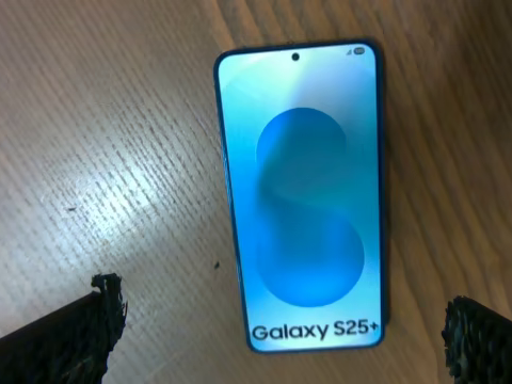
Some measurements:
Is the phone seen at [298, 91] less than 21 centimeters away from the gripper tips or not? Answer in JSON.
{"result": true}
